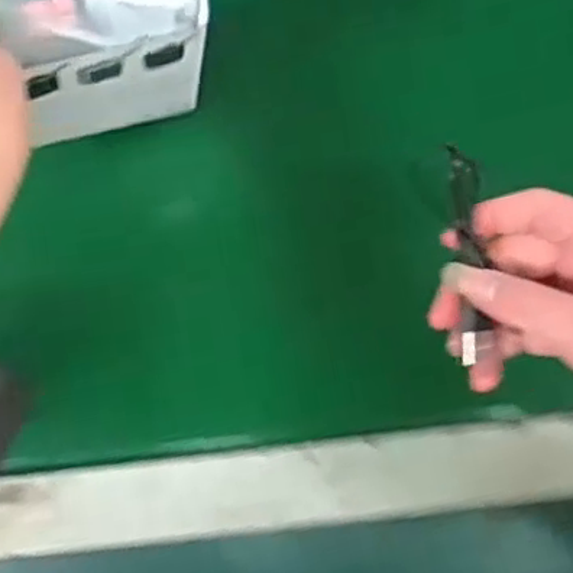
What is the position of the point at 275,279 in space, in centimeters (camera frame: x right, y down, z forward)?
(-0.7, -0.5, 61.0)

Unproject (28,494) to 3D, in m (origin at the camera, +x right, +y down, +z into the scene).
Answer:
(-0.132, 0.105, 0.478)

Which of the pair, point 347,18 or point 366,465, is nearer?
point 366,465

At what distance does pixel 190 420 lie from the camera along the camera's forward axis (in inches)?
23.51

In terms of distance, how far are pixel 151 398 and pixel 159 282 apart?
0.08m

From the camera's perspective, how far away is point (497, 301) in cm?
30.7

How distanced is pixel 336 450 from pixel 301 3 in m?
0.29

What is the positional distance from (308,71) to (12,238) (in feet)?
0.73

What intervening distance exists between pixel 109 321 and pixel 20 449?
9.3 centimetres

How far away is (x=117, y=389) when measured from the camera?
1.943 ft

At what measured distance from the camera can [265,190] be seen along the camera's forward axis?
606mm

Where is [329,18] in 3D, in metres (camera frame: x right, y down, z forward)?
(0.029, -0.182, 0.574)

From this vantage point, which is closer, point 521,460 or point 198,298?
point 521,460

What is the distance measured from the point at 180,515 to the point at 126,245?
0.646 ft

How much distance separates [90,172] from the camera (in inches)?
23.24

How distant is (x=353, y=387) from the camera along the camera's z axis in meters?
0.60

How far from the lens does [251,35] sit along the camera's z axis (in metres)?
0.58

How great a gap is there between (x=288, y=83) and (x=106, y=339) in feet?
0.69

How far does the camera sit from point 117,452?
1.927ft

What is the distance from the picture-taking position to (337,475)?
19.20 inches

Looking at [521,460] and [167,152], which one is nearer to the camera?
[521,460]
